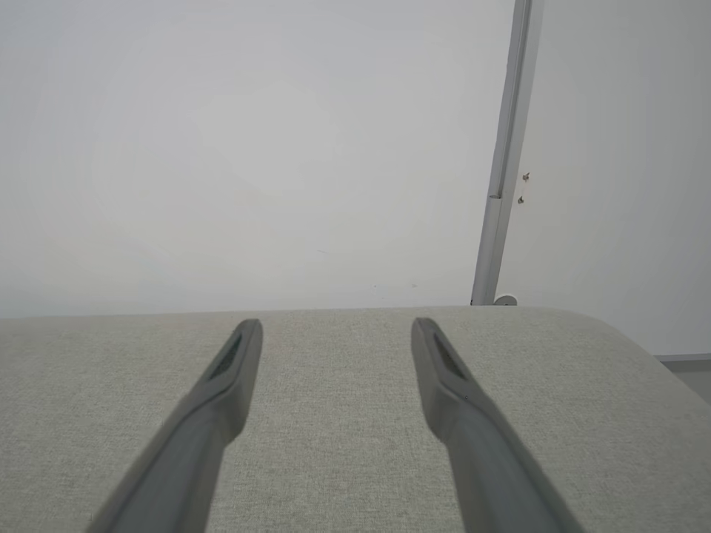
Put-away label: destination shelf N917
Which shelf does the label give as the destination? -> The label gives shelf N917 as the destination.
Could you estimate how much farther the spot at pixel (525, 269) is from the camera than the post @ (503, 169)? No need to be exact. Spell it out. -> four inches
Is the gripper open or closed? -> It is open.
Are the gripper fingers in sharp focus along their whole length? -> No, they blur towards the bottom.
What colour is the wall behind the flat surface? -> The wall is a pale, greyish white.
